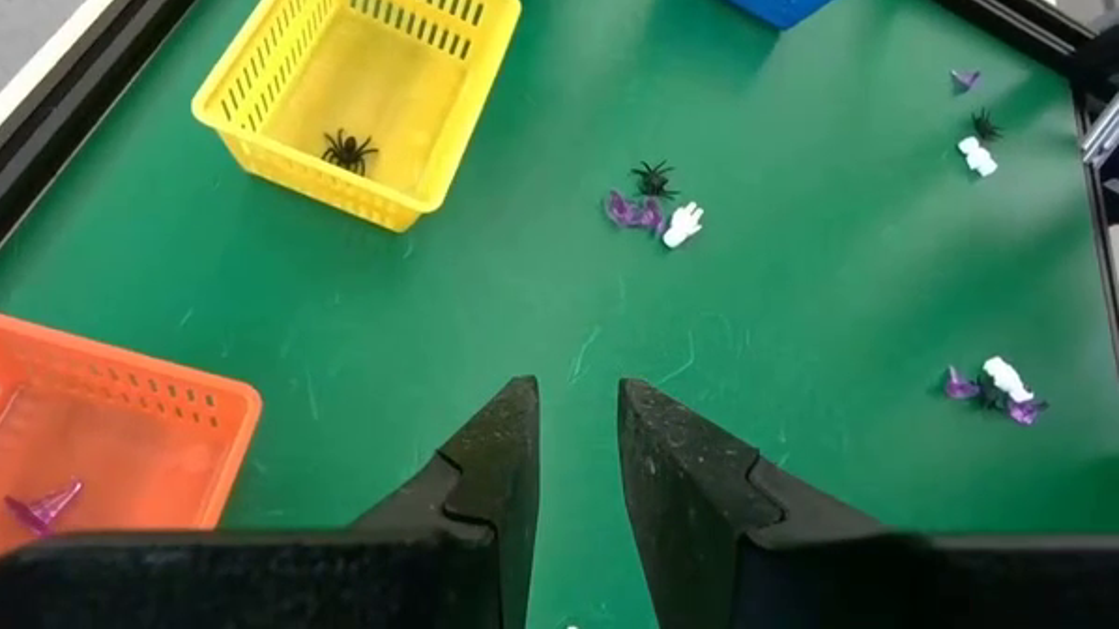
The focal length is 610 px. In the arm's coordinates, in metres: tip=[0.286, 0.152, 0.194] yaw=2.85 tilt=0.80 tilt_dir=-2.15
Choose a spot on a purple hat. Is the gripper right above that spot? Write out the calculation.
Purple hat: at (49, 506)
Going straight down, the gripper lands at: (428, 499)
Offset right in the picture ≈ -0.150 m
Offset up in the picture ≈ -0.008 m
Picture right, in the arm's axes = (cos(yaw), sin(yaw)) = (cos(2.85), sin(2.85)) = (-0.958, 0.287)
Picture up, in the arm's axes = (-sin(yaw), cos(yaw)) = (-0.287, -0.958)
Move = offset right × picture right + offset up × picture up = -0.150 × (-0.958, 0.287) + (-0.008) × (-0.287, -0.958) = (0.146, -0.035) m
New position = tip + move = (0.286, 0.152) + (0.146, -0.035) = (0.432, 0.117) m
Length of the move = √(0.146² + (-0.035)²) = 0.150 m
Lined up (within 0.02 m)? 0.150 ≥ 0.02, so no
